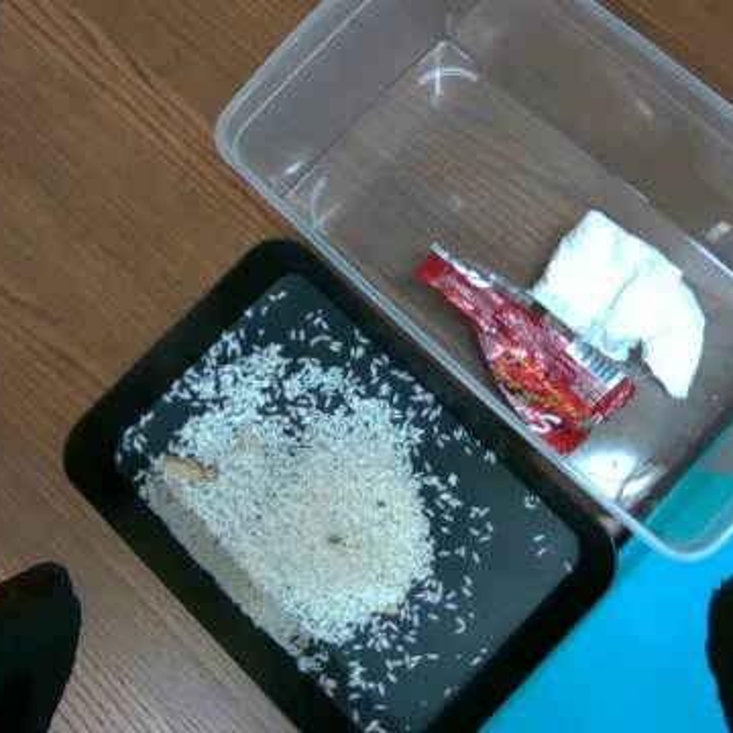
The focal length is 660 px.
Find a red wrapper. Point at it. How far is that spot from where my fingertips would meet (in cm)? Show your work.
Where the fingertips would meet: pixel (391, 603), depth ≈ 9.5 cm
Red wrapper: pixel (565, 385), depth ≈ 36.3 cm
Forward = object depth - fingertip depth = 36.3 - 9.5 = 26.8 cm
Right of the fingertips ≈ 9.2 cm
Down from the fingertips ≈ -2.5 cm
Distance = √(forward² + right² + down²) = √(26.8² + 9.2² + (-2.5)²) = 28.4 cm
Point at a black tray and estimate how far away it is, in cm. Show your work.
Pixel: (253, 286)
Edge pixels: (165, 336), (512, 689)
Size in pixels = √((512 - 165)² + (689 - 336)²) = 495 px
Real size ≈ 28.5 cm
Depth = focal length × real size / size in pixels = 660 × 28.5 / 495 = 38.0 cm
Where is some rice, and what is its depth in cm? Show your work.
Pixel: (302, 528)
Edge pixels: (184, 375), (405, 595)
Size in pixels = √((405 - 184)² + (595 - 375)²) = 312 px
Real size ≈ 19.0 cm
Depth = focal length × real size / size in pixels = 660 × 19.0 / 312 = 40.2 cm
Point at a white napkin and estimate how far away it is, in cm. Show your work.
Pixel: (609, 288)
Edge pixels: (557, 252), (702, 346)
Size in pixels = √((702 - 557)² + (346 - 252)²) = 173 px
Real size ≈ 9.8 cm
Depth = focal length × real size / size in pixels = 660 × 9.8 / 173 = 37.4 cm
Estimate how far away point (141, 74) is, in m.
0.454
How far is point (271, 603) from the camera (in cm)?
39.1
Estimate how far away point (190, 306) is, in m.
0.425
